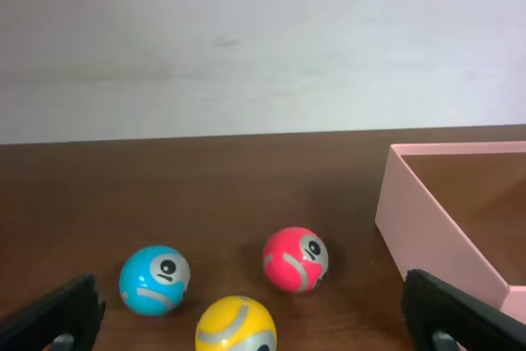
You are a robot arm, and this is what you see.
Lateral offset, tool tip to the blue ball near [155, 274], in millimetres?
Should be 79 mm left.
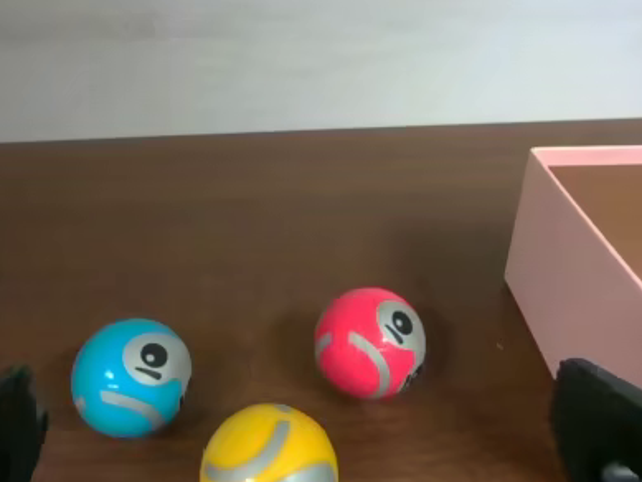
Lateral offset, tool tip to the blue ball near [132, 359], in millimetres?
Should be 80 mm left.
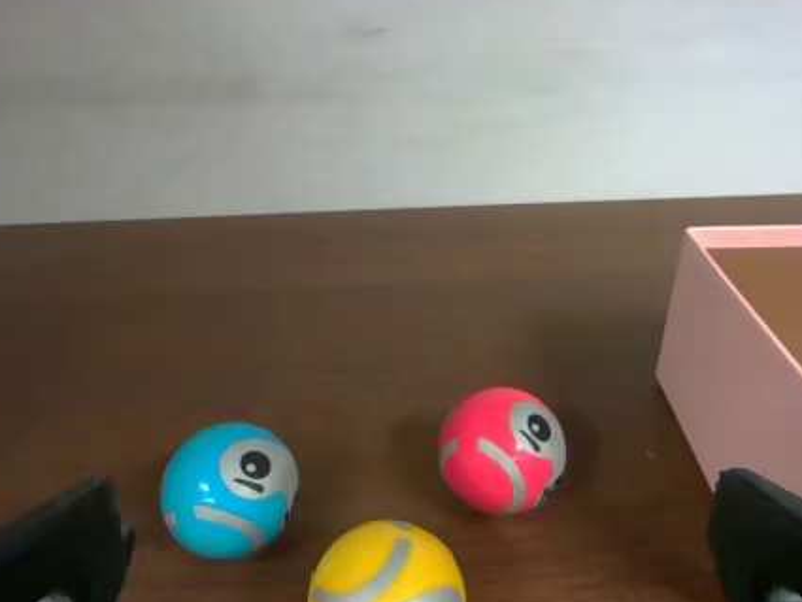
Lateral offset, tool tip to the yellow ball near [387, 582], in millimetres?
Should be 12 mm left.
